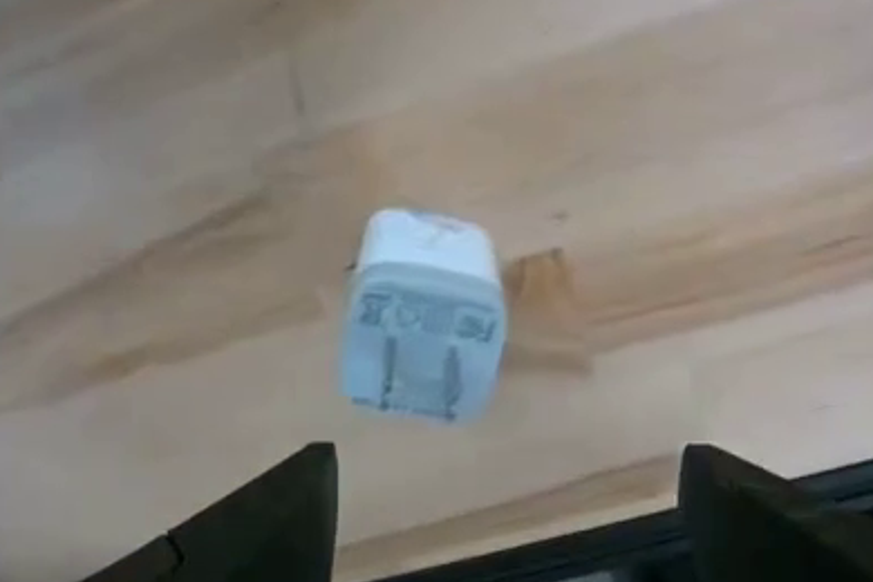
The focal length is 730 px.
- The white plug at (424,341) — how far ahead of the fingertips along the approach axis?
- 0.042 meters.
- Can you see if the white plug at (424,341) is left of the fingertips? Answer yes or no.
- Yes.
